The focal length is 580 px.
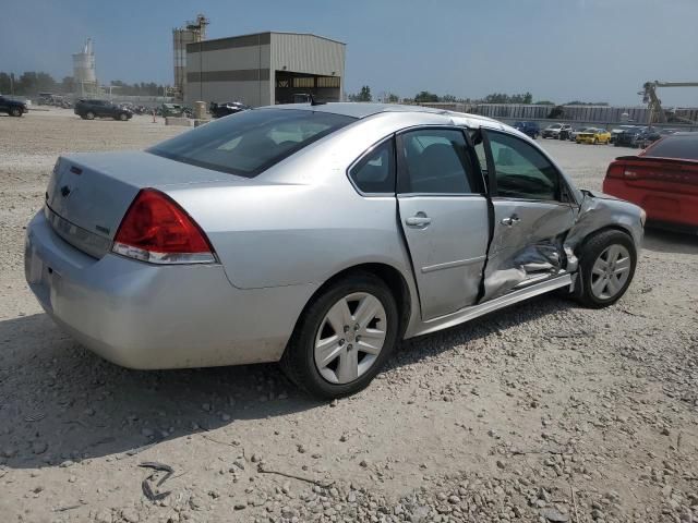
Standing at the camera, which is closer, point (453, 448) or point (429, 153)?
point (453, 448)

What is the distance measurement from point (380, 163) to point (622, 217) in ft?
8.86

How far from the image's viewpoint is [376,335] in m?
3.27

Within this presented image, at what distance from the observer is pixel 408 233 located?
10.7 ft

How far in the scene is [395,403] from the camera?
3285 millimetres

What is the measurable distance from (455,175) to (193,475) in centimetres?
230

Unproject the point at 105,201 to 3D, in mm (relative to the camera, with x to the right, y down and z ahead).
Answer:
(-1137, -282, 2727)

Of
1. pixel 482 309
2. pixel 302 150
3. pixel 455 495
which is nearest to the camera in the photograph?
pixel 455 495

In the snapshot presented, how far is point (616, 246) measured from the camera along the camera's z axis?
4902 millimetres

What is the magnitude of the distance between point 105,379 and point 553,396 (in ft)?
8.51

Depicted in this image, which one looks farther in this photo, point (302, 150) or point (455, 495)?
point (302, 150)

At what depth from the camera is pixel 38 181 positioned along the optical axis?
9898 mm

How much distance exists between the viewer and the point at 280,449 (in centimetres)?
281

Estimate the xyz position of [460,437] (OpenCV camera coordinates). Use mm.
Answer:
(574, 904, 3000)

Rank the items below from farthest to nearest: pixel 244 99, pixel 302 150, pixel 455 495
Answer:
1. pixel 244 99
2. pixel 302 150
3. pixel 455 495

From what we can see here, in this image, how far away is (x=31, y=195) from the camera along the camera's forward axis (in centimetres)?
836

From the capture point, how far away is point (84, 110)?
44.3 meters

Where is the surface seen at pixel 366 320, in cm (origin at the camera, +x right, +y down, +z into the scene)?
(10, 33, 321)

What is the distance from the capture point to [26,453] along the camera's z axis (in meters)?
2.64

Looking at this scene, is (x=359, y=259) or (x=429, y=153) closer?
(x=359, y=259)

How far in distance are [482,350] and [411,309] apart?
0.89 meters

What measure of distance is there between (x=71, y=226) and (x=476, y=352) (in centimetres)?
263

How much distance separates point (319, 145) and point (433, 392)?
157 cm
